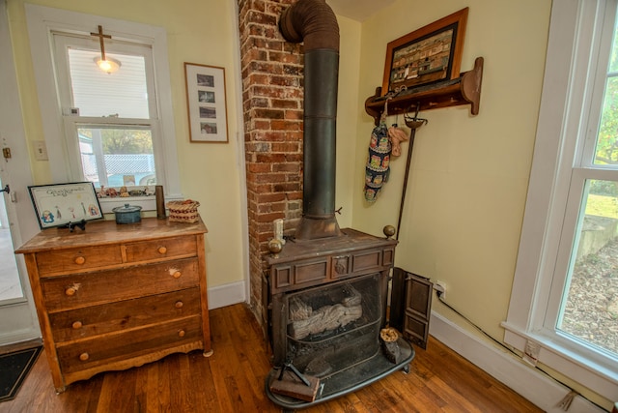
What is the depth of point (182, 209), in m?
1.768
